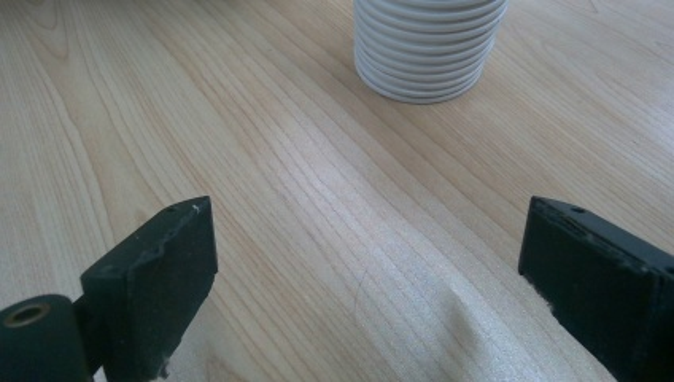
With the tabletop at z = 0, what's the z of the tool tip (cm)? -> ~3.4 centimeters
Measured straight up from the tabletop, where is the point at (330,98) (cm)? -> ~0.0 centimeters
